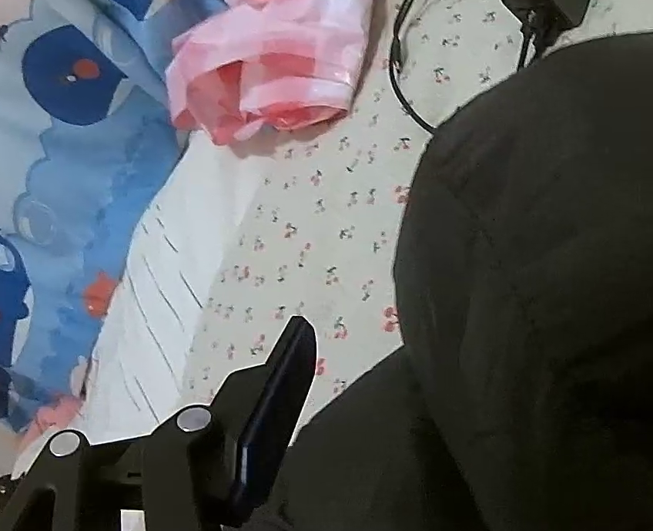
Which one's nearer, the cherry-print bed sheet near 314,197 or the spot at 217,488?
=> The spot at 217,488
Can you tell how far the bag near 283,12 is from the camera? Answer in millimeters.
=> Approximately 398 mm
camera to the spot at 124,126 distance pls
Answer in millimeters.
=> Approximately 778 mm
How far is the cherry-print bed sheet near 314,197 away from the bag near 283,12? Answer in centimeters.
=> Approximately 18.6 cm
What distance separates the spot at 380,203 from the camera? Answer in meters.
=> Approximately 0.298 m
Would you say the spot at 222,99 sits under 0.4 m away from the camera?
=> No
